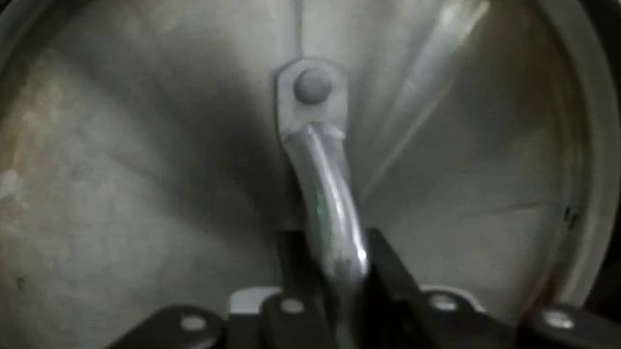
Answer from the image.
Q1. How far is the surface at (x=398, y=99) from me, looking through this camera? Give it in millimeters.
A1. approx. 203 mm

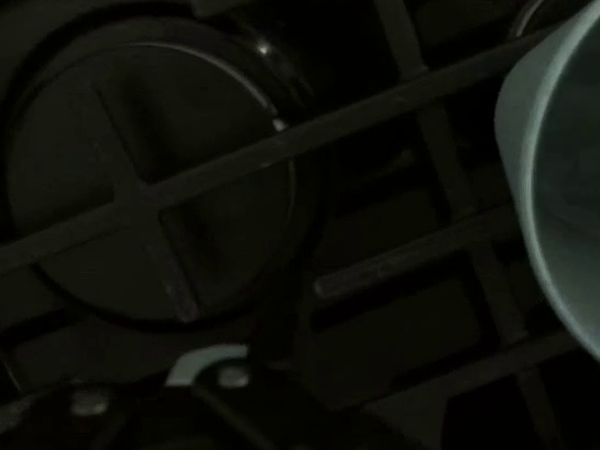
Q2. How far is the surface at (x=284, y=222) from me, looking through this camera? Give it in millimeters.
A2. approx. 317 mm

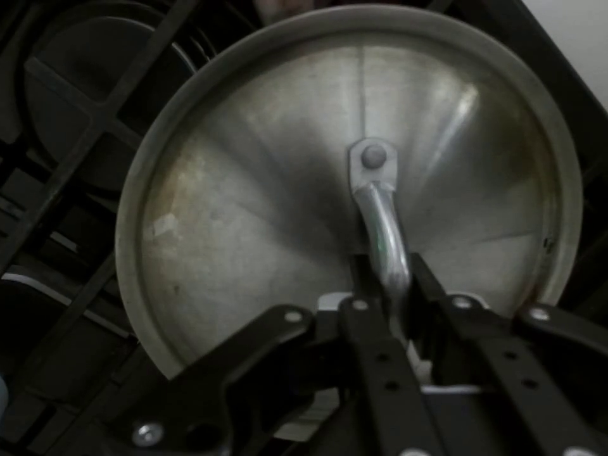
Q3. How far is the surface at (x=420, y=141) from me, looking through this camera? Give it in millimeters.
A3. approx. 177 mm

